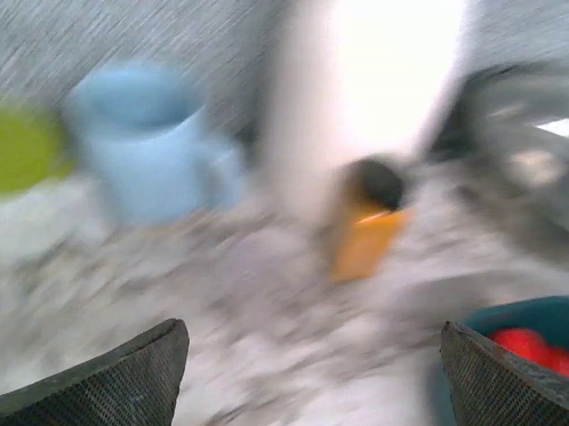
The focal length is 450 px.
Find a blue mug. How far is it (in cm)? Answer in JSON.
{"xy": [146, 143], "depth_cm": 30.3}
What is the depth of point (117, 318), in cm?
32.3
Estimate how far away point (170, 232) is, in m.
0.371
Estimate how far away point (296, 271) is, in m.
0.379
